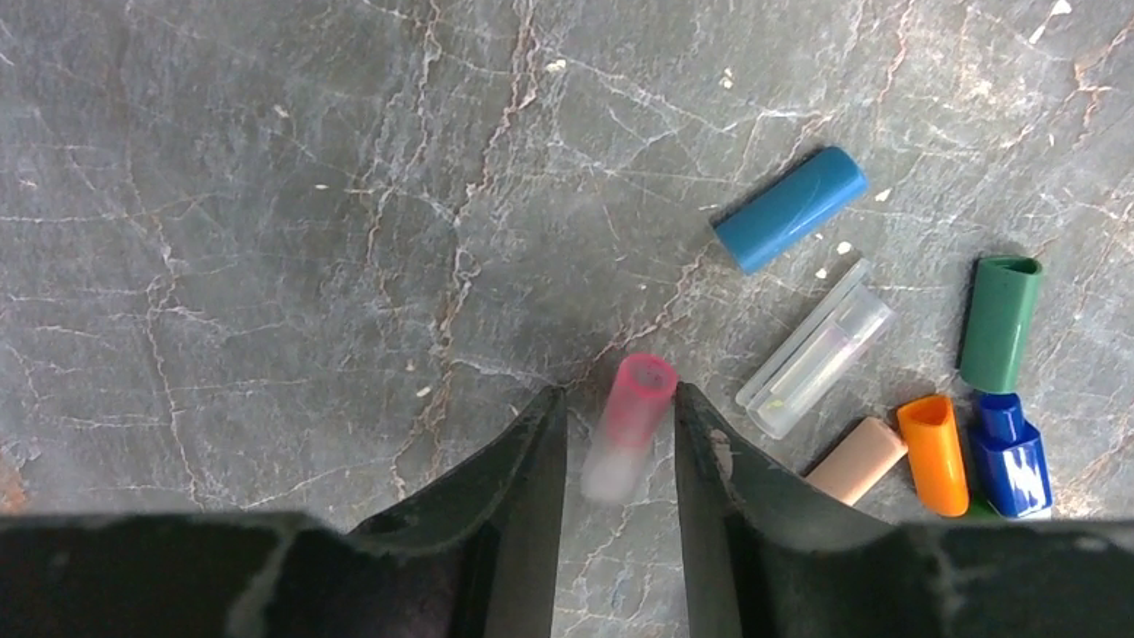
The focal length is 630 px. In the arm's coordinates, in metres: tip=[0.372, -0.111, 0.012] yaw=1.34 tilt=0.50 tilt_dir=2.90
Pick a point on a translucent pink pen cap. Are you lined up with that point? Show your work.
Translucent pink pen cap: at (646, 380)
Where the gripper would land: (619, 396)
Error right in the image: about 0.007 m
Error up in the image: about 0.004 m
Image right, in the arm's axes = (cos(yaw), sin(yaw)) = (cos(1.34), sin(1.34)) = (0.229, 0.973)
Image up, in the arm's axes = (-sin(yaw), cos(yaw)) = (-0.973, 0.229)
Move = error right * image right + error up * image up = 0.007 * (0.229, 0.973) + 0.004 * (-0.973, 0.229) = (-0.002, 0.008) m
New position = tip + move = (0.372, -0.111) + (-0.002, 0.008) = (0.370, -0.103) m
Distance to move = sqrt((-0.002)^2 + 0.008^2) = 0.008 m
Lined up (within 0.02 m)? 0.008 < 0.02, so yes
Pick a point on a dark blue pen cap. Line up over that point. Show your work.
Dark blue pen cap: at (809, 195)
Where the gripper would land: (619, 396)
Error right in the image: about 0.039 m
Error up in the image: about 0.048 m
Image right, in the arm's axes = (cos(yaw), sin(yaw)) = (cos(1.34), sin(1.34)) = (0.229, 0.973)
Image up, in the arm's axes = (-sin(yaw), cos(yaw)) = (-0.973, 0.229)
Move = error right * image right + error up * image up = 0.039 * (0.229, 0.973) + 0.048 * (-0.973, 0.229) = (-0.038, 0.049) m
New position = tip + move = (0.372, -0.111) + (-0.038, 0.049) = (0.334, -0.062) m
Distance to move = sqrt((-0.038)^2 + 0.049^2) = 0.062 m
Lined up before the move (within 0.02 m)? 0.062 >= 0.02, so no
